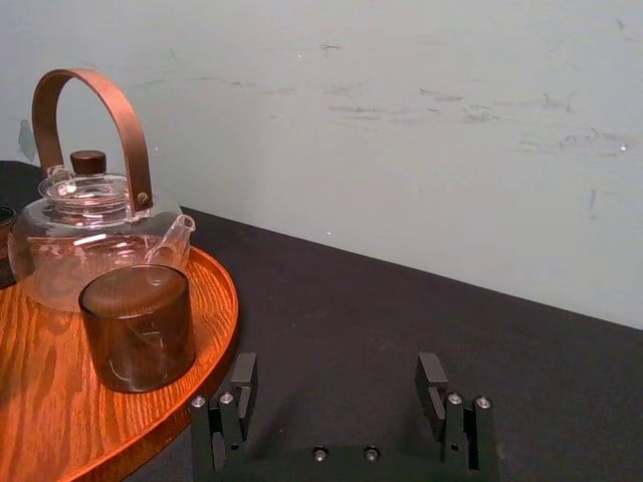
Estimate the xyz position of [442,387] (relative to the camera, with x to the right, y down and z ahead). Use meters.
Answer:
(0.048, 0.057, 0.160)

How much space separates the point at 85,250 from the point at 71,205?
38 millimetres

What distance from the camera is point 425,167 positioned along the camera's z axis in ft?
1.33

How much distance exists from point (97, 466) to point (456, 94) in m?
0.39

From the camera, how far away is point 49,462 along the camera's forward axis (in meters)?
0.21

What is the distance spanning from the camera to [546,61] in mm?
331

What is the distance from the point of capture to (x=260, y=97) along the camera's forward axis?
0.47 metres

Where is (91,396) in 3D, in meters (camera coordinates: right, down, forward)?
(-0.148, 0.096, 0.251)

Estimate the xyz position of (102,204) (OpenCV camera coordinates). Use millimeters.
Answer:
(-174, -34, 310)

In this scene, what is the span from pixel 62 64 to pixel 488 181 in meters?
0.66

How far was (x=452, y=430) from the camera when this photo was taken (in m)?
0.14

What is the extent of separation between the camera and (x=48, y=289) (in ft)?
1.01

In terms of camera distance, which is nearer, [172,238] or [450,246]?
[172,238]

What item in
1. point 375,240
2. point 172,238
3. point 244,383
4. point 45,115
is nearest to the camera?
point 244,383

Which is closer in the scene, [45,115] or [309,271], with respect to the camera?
[45,115]

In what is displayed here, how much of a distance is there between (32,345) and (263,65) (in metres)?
0.36

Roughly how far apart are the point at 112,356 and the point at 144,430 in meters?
0.05

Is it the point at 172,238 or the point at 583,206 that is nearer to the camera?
the point at 172,238

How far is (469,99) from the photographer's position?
0.37 meters

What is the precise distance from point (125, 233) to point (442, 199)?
29.9 centimetres

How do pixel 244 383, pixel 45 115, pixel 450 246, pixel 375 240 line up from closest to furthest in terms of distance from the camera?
pixel 244 383, pixel 45 115, pixel 450 246, pixel 375 240

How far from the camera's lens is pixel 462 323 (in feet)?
1.16

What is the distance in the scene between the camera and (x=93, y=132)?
2.096 ft
